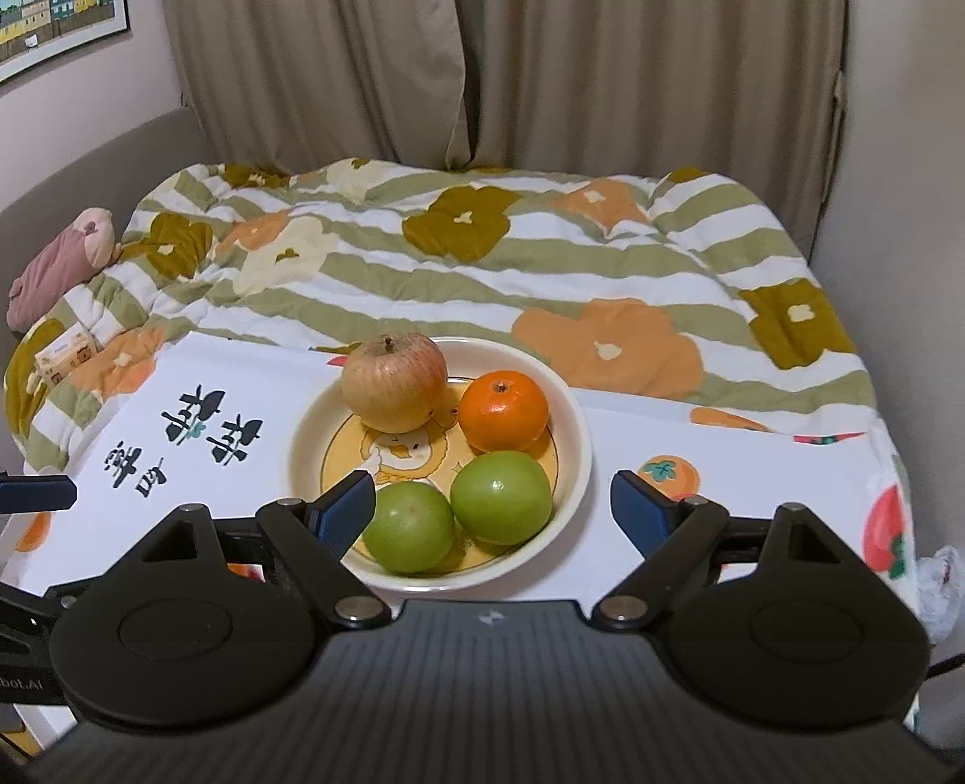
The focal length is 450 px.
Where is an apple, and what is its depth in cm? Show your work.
Position in the image: (395, 382)
Edges: (343, 394), (447, 373)
Span in the image = √((447 - 343)² + (394 - 373)²) = 106 px
True span ≈ 7.2 cm
Depth = focal length × true span / span in the image = 450 × 7.2 / 106 = 30.6 cm
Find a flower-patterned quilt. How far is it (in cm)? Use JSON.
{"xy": [543, 271], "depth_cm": 77.3}
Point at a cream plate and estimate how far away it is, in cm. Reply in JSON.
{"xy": [579, 458], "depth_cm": 26.6}
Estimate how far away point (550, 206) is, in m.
0.88
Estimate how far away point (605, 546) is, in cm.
25.5
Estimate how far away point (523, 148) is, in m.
1.19
